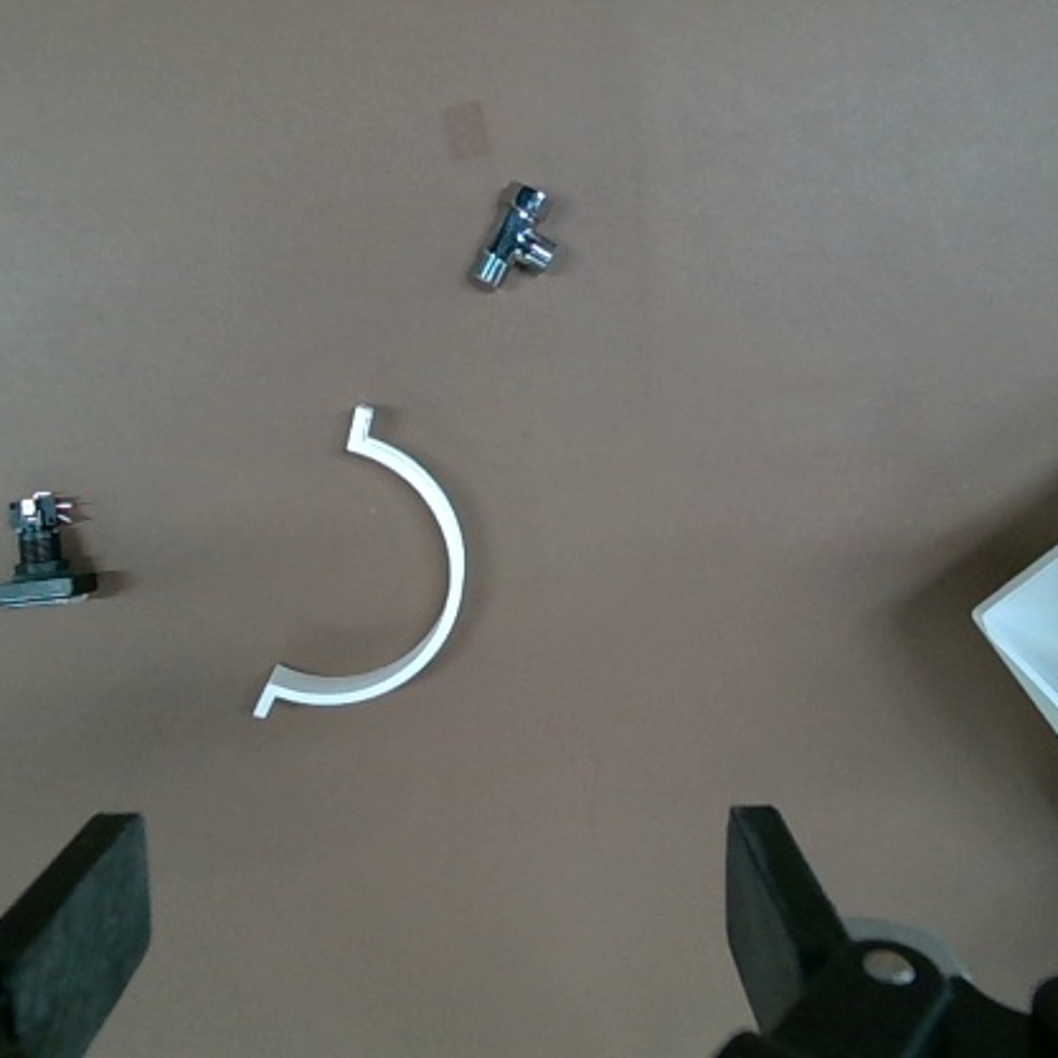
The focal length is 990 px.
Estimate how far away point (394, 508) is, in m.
0.58
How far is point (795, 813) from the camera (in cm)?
61.6
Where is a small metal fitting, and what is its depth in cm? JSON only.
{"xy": [44, 582], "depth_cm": 57.0}
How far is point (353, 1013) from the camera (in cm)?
63.2
